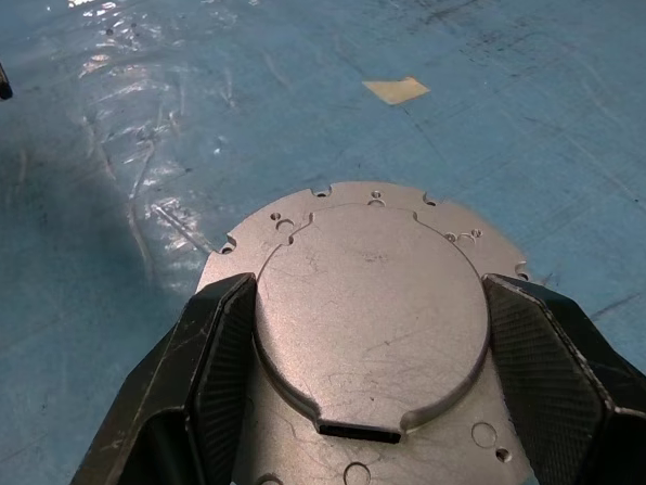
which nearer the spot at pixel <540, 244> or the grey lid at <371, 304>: the grey lid at <371, 304>
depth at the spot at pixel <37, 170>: 21.5 cm
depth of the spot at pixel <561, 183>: 18.1 cm
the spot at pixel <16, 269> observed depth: 17.6 cm
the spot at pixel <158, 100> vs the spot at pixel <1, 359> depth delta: 9.2 cm
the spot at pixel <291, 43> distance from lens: 26.8 cm
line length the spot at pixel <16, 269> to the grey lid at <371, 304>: 16.1 cm
